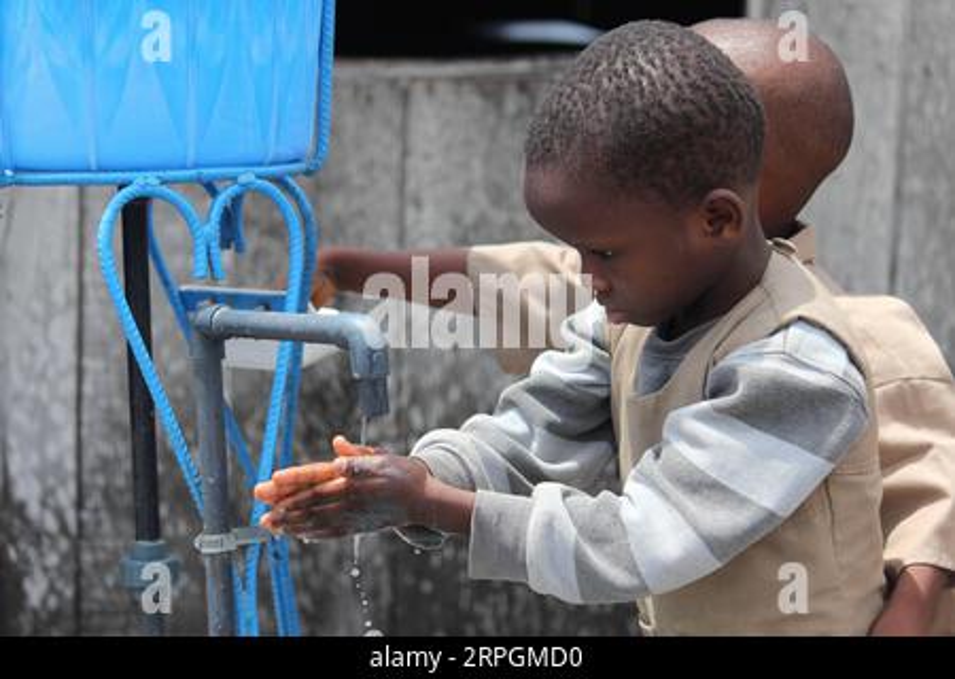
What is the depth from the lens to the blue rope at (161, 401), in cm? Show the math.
Edges: (255, 177), (241, 616)
True size parallel to the image plane ≈ 34.4 cm
Size in the image = √((255 − 241)² + (616 − 177)²) = 439 px
Focal length ≈ 3630 px
Depth = focal length × true size ÷ size in the image = 3630 × 34.4 ÷ 439 = 284.4 cm
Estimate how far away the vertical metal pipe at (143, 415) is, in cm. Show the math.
Edges: (134, 201), (151, 633)
True size parallel to the image plane ≈ 34.1 cm
Size in the image = √((151 − 134)² + (633 − 201)²) = 432 px
Depth = focal length × true size ÷ size in the image = 3630 × 34.1 ÷ 432 = 286.5 cm
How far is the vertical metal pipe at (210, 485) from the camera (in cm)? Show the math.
Edges: (208, 338), (220, 636)
True size parallel to the image plane ≈ 22.8 cm
Size in the image = √((220 − 208)² + (636 − 338)²) = 298 px
Depth = focal length × true size ÷ size in the image = 3630 × 22.8 ÷ 298 = 277.7 cm
